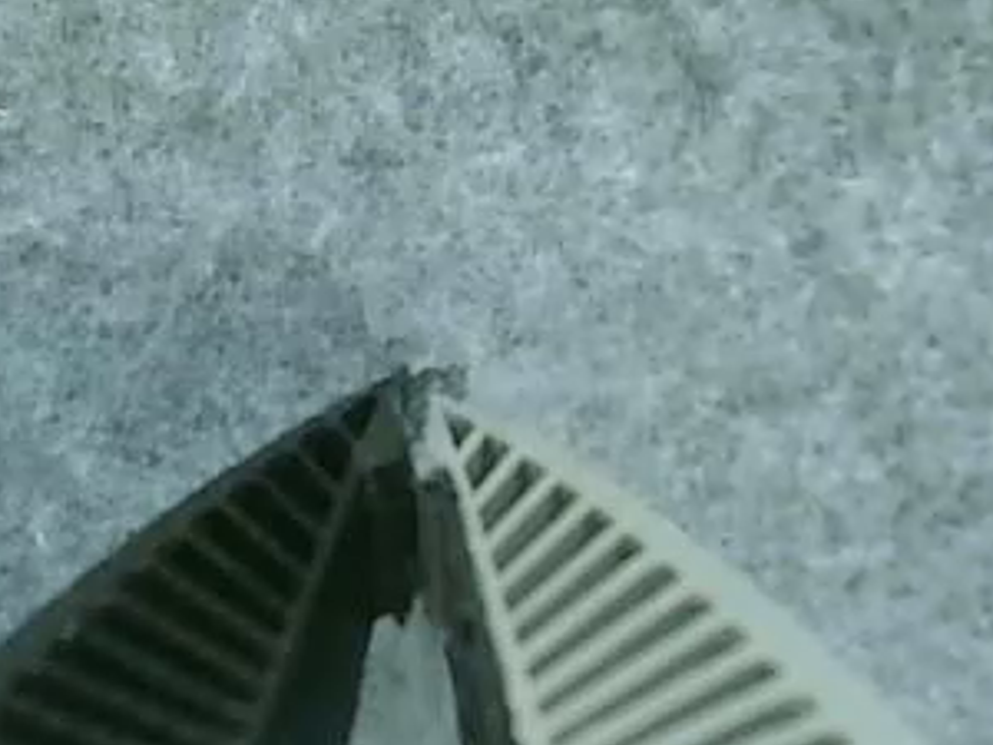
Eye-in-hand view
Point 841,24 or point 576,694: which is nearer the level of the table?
Point 841,24
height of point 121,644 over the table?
Roughly 0.04 m
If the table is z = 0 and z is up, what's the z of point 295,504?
Roughly 0.02 m
